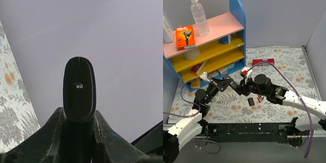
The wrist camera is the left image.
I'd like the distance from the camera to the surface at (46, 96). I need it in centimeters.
Maybe 84.3 cm.
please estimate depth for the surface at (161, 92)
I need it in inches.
Close to 30.9 in.
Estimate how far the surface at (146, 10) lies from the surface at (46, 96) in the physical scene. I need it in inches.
They're about 18.2 in apart.
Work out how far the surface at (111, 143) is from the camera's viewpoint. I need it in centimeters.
Maybe 8.9 cm.
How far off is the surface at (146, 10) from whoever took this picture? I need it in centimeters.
The camera is 80.0 cm from the surface at (146, 10).
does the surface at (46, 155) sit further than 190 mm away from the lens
No
